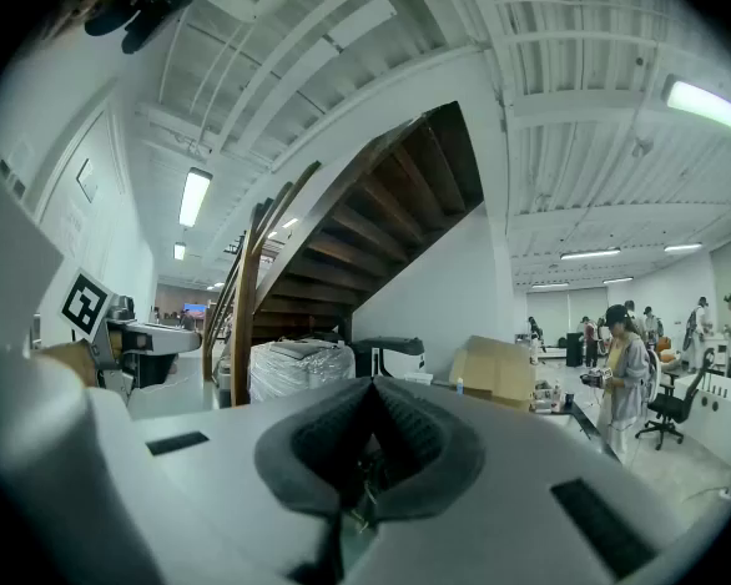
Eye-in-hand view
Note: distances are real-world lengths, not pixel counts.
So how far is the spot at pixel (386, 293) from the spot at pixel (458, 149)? Roughly 1.63 metres in a straight line.
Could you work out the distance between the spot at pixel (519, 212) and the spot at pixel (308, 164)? Straight line: 2.44 metres.
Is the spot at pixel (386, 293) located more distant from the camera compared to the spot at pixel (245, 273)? yes
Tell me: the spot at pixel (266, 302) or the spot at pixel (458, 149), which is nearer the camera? Going with the spot at pixel (458, 149).
